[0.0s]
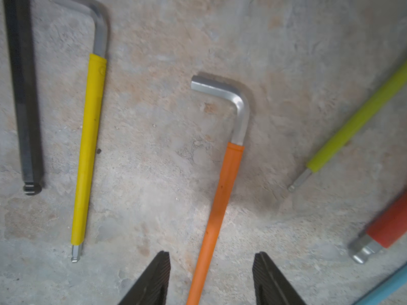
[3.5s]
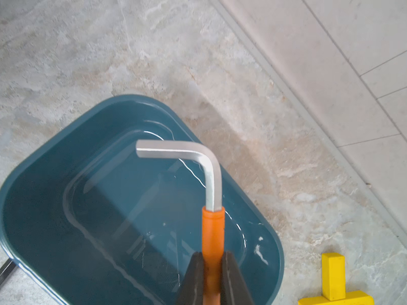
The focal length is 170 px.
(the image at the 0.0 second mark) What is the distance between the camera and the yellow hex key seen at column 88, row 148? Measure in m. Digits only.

0.126

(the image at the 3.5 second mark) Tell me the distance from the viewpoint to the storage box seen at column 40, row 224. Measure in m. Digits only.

0.169

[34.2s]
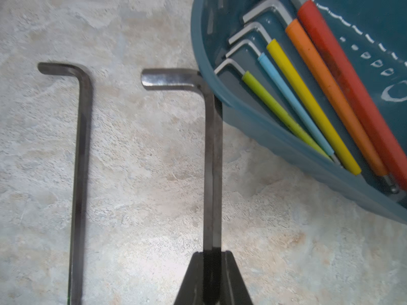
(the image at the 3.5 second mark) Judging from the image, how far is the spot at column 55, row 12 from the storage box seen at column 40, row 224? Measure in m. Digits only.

0.233

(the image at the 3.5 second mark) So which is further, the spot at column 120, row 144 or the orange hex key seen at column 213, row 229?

spot at column 120, row 144

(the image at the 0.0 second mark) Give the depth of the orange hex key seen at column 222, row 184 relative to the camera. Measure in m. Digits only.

0.115

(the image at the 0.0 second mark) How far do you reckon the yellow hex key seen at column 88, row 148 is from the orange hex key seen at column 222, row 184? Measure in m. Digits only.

0.098

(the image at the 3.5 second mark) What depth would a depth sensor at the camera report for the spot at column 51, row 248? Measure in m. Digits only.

0.166

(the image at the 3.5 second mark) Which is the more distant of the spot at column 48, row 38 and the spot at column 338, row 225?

spot at column 338, row 225

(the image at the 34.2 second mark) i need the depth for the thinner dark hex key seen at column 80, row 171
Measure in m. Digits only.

0.155

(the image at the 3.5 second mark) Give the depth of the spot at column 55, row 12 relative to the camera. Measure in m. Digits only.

0.227

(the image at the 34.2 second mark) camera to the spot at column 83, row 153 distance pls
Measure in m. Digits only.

0.156

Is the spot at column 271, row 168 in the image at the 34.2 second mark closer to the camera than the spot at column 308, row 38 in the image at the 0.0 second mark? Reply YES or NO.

NO

